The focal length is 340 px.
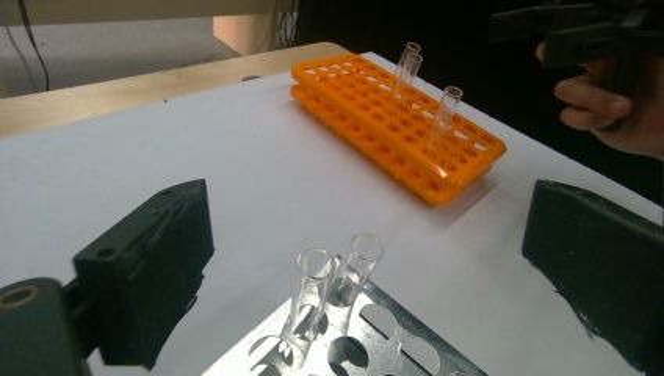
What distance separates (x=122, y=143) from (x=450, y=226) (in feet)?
1.06

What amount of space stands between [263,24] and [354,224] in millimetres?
1779

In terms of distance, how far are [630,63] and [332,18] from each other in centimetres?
131.2

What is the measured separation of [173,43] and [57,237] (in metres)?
2.12

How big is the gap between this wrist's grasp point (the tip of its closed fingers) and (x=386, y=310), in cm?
8.3

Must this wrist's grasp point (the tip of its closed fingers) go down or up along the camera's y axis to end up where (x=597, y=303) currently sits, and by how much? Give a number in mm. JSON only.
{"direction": "down", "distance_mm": 22}

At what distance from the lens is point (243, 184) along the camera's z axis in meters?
0.32

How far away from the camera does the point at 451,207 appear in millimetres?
352

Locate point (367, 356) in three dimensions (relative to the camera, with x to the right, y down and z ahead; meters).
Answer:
(0.016, 0.074, 0.149)

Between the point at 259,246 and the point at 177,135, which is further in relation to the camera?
the point at 177,135

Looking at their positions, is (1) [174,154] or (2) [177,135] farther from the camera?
(2) [177,135]

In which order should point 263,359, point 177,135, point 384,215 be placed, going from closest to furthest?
point 263,359 < point 384,215 < point 177,135

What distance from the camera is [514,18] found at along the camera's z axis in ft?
1.01

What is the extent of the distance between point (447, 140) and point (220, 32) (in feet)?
7.21

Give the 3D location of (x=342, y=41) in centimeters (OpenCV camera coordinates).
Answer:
(4.4, -63.0, 145.7)

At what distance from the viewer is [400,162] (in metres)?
0.36

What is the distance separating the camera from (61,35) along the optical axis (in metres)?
1.81

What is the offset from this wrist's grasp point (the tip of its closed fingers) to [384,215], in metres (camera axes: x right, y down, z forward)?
(0.040, 0.024, 0.213)

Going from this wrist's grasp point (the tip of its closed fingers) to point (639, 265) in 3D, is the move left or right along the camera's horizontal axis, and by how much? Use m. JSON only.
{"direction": "right", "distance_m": 0.048}

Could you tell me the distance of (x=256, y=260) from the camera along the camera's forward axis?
259 millimetres

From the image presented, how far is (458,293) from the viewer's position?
0.28 meters

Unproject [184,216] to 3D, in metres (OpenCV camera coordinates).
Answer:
(-0.035, 0.007, 0.081)

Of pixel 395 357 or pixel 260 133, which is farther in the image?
pixel 260 133

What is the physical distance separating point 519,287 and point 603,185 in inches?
10.55

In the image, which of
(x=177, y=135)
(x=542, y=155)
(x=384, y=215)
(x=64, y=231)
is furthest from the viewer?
(x=542, y=155)

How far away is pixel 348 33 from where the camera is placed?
4.668 ft

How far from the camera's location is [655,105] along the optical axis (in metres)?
0.28
